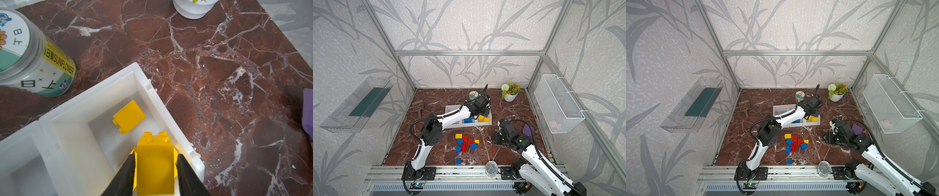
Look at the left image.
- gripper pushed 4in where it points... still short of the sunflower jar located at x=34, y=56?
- No
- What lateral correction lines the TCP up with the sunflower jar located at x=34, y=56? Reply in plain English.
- The lateral move that lines the hand up with the sunflower jar located at x=34, y=56 is 14.1cm to the left.
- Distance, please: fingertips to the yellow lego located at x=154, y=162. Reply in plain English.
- The straight-line distance between the gripper tips and the yellow lego located at x=154, y=162 is 1.3cm.
